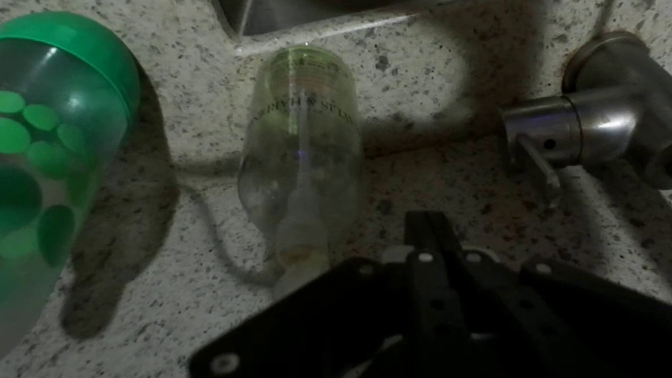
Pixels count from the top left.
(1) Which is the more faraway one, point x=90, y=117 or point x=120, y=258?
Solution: Point x=120, y=258.
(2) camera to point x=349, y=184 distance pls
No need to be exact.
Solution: 24 cm.
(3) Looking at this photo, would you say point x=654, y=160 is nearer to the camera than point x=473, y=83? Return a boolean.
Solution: True
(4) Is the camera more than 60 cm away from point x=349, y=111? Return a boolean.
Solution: False
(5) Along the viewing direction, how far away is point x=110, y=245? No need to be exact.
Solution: 36 cm.
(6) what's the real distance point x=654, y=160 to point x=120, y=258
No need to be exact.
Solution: 38 cm.
